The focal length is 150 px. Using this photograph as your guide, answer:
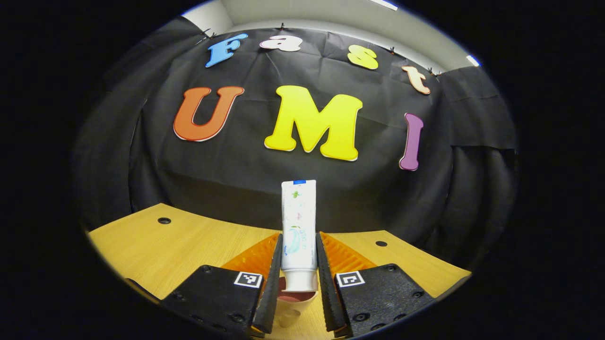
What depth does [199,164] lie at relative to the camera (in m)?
0.437

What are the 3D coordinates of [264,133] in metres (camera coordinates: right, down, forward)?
(-0.118, -0.155, 0.474)

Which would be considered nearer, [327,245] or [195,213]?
[327,245]

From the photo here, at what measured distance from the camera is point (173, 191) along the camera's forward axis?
16.58 inches

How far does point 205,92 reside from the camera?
0.428m

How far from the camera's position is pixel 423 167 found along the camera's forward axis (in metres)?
0.537

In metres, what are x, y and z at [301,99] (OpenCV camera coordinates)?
(0.002, -0.304, 0.483)

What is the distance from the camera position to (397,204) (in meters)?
0.549

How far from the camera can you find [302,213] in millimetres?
135

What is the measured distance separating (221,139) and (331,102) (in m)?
0.420

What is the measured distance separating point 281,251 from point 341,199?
1.450 feet

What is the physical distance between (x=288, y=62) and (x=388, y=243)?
3.023ft

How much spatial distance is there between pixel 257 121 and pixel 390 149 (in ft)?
1.715

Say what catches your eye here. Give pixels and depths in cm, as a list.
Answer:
- toothpaste (298, 227): 12.7 cm

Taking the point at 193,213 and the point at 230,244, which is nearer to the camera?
the point at 230,244

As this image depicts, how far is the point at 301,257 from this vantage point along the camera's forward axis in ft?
0.341

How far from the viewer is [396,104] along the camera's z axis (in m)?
0.544
